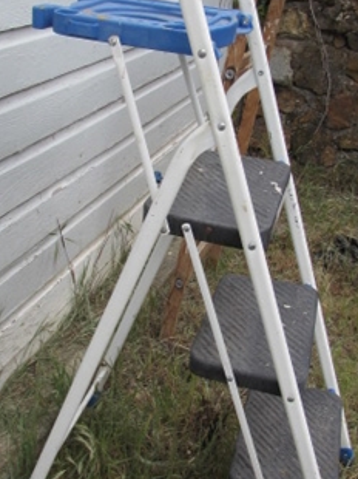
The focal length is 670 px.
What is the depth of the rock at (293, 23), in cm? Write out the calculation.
Endpoints: (299, 4), (299, 38)
Actual size ≈ 18.4 cm
Size in pixels = 38 − 4 = 34 px
Depth = focal length × actual size / size in pixels = 670 × 18.4 / 34 = 362.6 cm
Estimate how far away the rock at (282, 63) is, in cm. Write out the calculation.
Endpoints: (279, 46), (282, 85)
Actual size ≈ 22.1 cm
Size in pixels = √((282 − 279)² + (85 − 46)²) = 39 px
Depth = focal length × actual size / size in pixels = 670 × 22.1 / 39 = 379.7 cm
